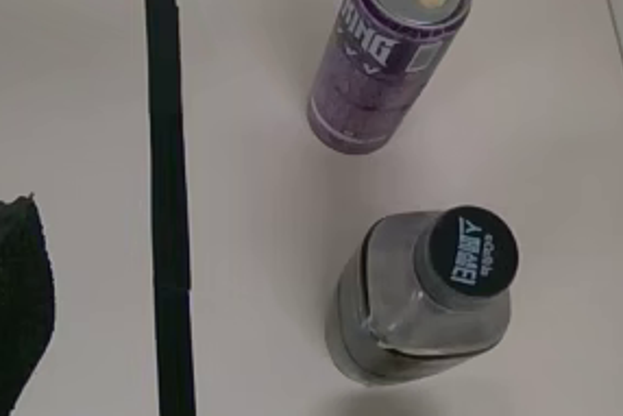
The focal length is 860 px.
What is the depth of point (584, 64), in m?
0.595
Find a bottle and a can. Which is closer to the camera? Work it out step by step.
Bottle: pixel (419, 308), depth ≈ 35.7 cm
Can: pixel (406, 7), depth ≈ 39.4 cm
Depths: 35.7 < 39.4
Closer: bottle
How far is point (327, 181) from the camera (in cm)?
51.3
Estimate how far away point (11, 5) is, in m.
0.502
